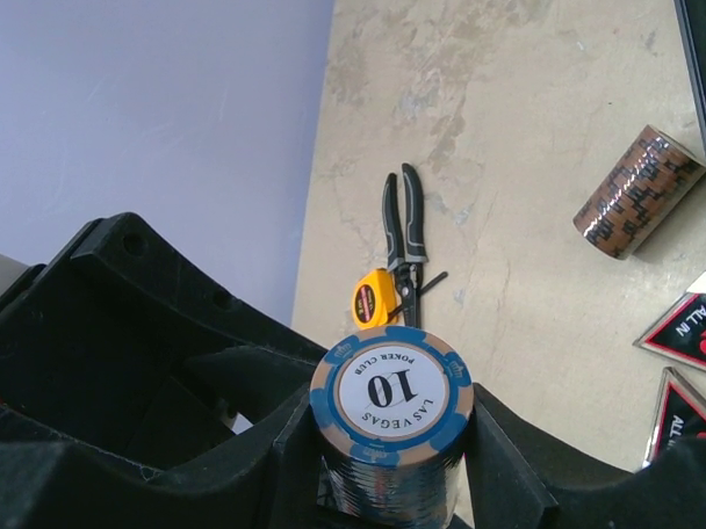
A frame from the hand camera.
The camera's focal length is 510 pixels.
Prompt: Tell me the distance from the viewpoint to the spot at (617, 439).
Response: It's roughly 29.7 centimeters from the lens.

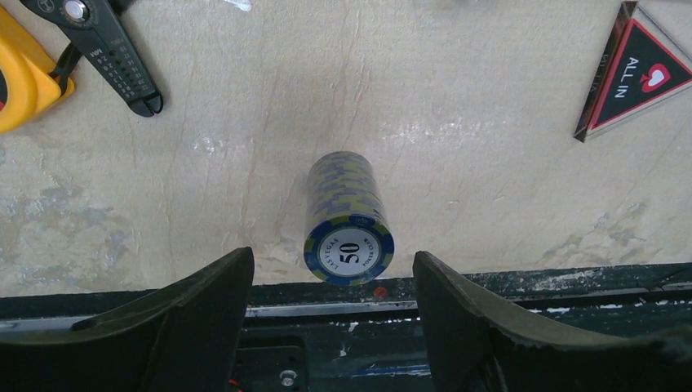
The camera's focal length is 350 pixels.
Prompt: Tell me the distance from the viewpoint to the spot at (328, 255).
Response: It's roughly 15.4 centimeters from the lens.

